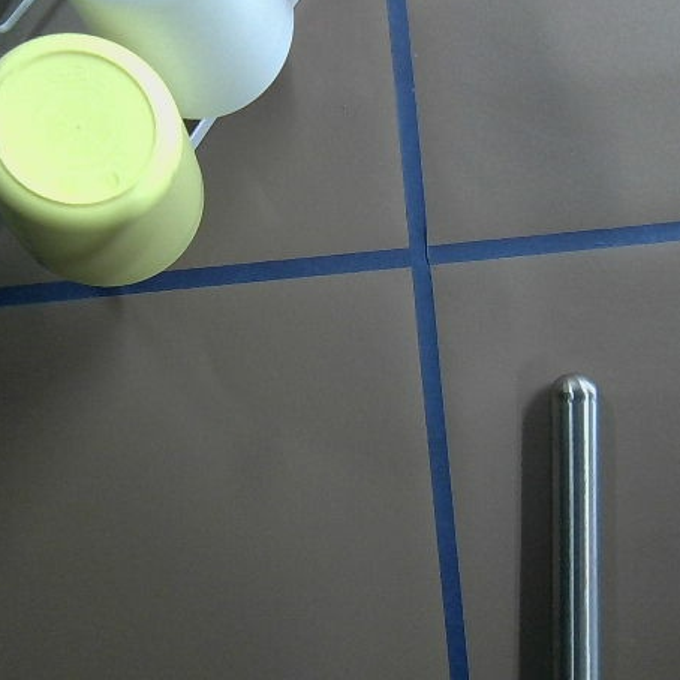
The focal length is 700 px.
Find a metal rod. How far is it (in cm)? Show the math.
Position in the image: (575, 394)
Endpoints: (558, 527), (597, 527)
Size in pixels = 597 - 558 = 39 px
True size ≈ 1.9 cm
Depth = focal length * true size / size in pixels = 700 * 1.9 / 39 = 34.1 cm
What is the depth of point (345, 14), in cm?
35.1
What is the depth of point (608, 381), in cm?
36.1
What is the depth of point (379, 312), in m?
0.357
